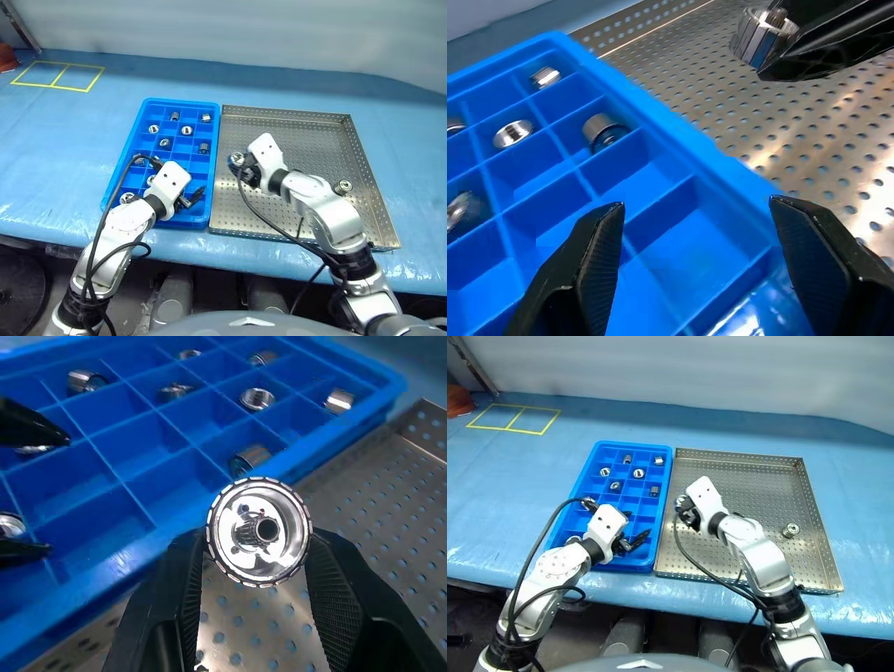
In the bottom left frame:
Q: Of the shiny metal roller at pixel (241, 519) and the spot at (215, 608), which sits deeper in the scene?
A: The spot at (215, 608)
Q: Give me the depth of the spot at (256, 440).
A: 24.2 cm
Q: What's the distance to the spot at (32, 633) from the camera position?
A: 11.3 cm
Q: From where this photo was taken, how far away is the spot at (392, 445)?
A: 28.3 cm
